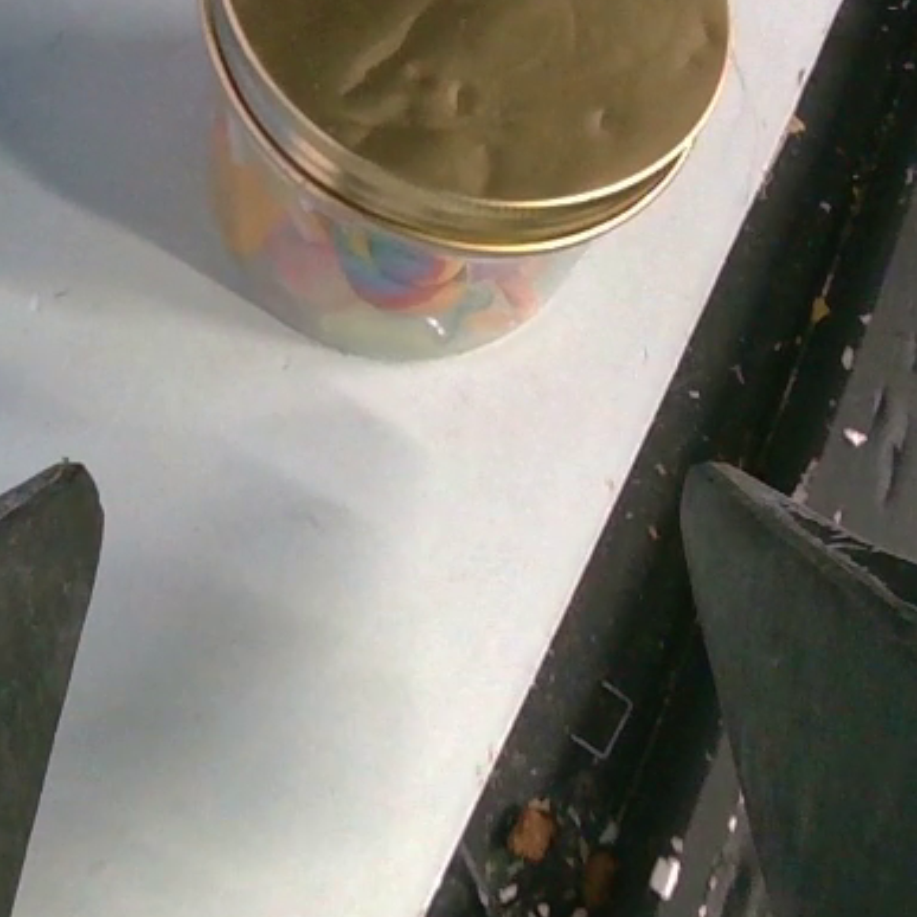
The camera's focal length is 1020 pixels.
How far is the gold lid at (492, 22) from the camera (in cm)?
15.8
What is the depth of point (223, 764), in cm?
16.9
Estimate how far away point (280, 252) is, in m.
0.178
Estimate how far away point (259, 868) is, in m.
0.165
